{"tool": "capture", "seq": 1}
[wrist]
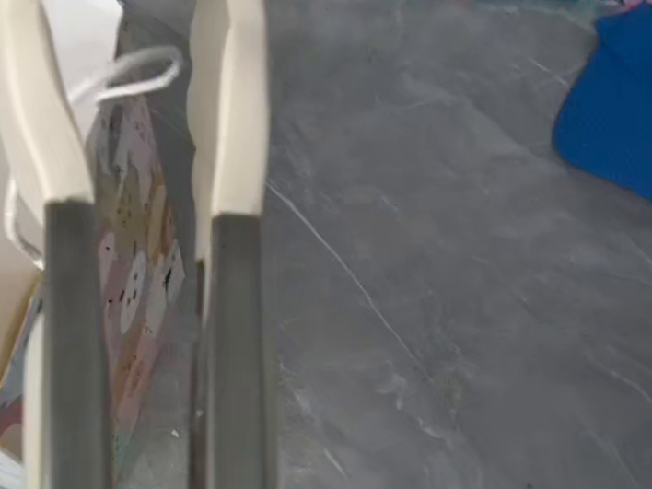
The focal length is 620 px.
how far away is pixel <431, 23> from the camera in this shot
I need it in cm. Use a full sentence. In this image, the depth of pixel <431, 23> is roughly 68.9 cm.
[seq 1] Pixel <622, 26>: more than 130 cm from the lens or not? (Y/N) N.
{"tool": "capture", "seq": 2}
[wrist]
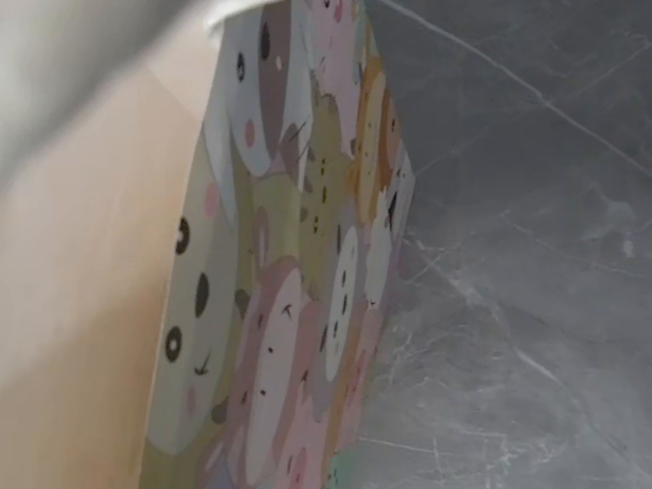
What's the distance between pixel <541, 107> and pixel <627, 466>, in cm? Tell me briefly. Straight-line distance, pixel <541, 107> to pixel <627, 466>: 17.0 cm.
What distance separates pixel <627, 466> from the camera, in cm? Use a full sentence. The camera sees pixel <627, 466> at a depth of 32.8 cm.
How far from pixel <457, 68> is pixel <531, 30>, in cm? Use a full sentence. Pixel <531, 30> and pixel <457, 68> are 3.8 cm apart.
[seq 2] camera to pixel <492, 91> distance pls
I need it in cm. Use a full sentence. The camera's distance to pixel <492, 91> comes out to 37.9 cm.
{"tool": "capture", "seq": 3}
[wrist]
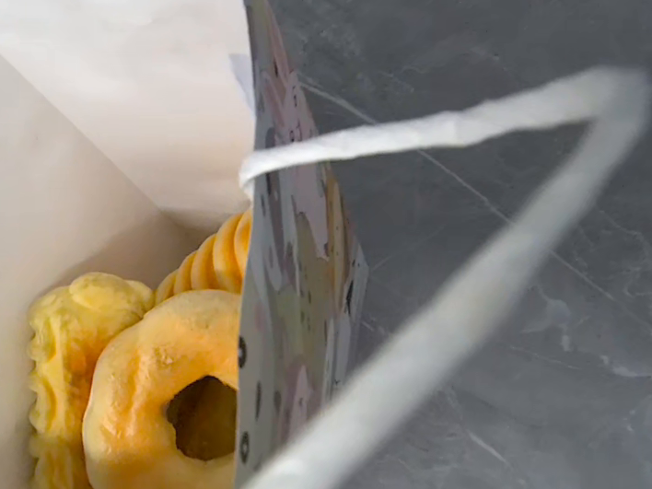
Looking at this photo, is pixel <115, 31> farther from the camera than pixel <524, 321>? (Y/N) N.
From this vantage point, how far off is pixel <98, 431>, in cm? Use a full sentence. The scene depth at pixel <98, 431> is 23.1 cm.
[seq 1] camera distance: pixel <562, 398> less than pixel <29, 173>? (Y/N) N.
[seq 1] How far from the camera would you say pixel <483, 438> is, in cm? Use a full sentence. The range from the camera to pixel <483, 438> is 49.2 cm.
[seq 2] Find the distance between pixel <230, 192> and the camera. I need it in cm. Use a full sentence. The estimated depth of pixel <230, 192> from the camera is 11.8 cm.
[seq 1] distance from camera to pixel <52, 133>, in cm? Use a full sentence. The scene depth at pixel <52, 133> is 8.0 cm.
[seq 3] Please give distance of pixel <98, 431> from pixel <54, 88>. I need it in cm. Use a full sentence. The 3D distance between pixel <98, 431> and pixel <54, 88> comes to 13.0 cm.
